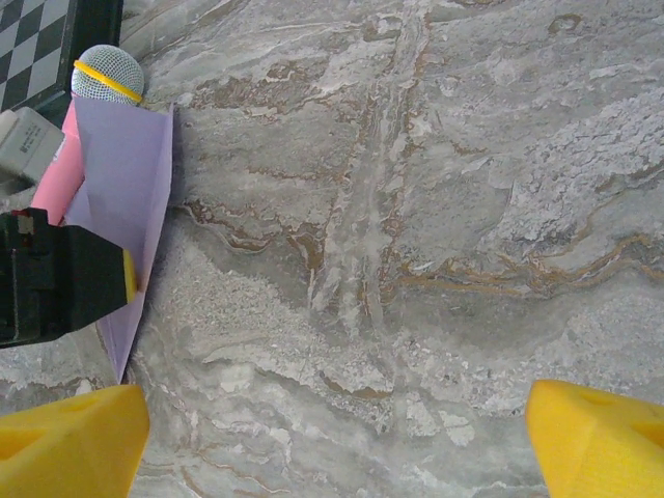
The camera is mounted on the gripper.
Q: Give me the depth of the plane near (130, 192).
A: 29.7 centimeters
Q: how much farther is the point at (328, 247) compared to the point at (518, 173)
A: 3.5 centimeters
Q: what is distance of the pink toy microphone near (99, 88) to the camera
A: 31.3 centimeters
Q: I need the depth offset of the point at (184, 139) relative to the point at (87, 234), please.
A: 8.1 centimeters
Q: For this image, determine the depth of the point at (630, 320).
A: 16.2 centimeters
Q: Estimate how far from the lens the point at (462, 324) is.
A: 18.9 centimeters
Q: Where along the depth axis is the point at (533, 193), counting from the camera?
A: 19.1 centimeters
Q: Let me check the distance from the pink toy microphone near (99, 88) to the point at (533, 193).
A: 31.9 centimeters
